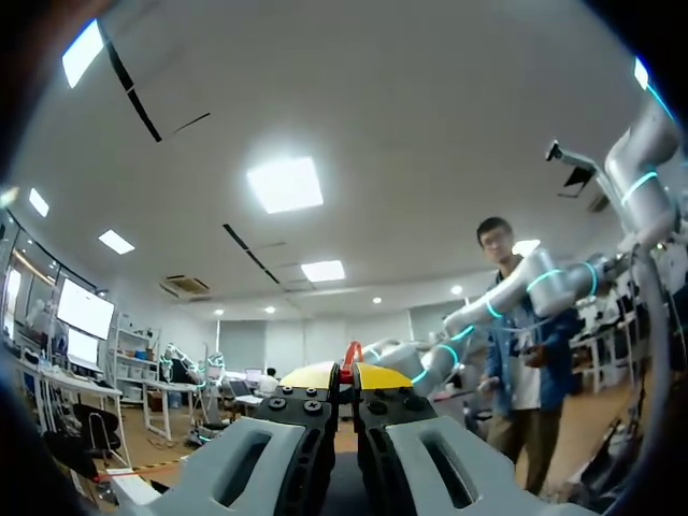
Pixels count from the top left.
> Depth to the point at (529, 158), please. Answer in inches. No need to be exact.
63in
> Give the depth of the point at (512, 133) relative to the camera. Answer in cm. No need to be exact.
137cm
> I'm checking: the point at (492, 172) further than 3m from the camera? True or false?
False
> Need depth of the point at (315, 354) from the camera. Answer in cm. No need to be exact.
519cm
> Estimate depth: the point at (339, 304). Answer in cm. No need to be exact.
477cm
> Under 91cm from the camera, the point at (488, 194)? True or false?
False
